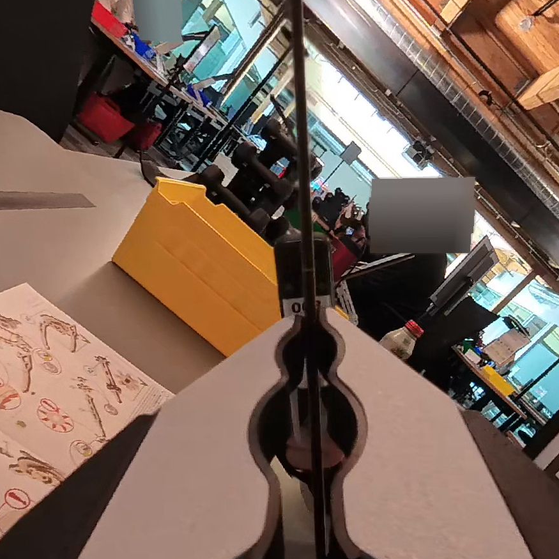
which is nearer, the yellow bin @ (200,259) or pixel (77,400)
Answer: Pixel (77,400).
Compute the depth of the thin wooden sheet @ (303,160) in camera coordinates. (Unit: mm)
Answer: About 153 mm.
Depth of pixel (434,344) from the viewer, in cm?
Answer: About 228.6 cm.
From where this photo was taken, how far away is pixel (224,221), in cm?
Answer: About 75.3 cm.
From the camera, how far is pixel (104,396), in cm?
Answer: About 35.5 cm.
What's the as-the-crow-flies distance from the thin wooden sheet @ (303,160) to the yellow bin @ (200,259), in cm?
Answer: About 41.5 cm.
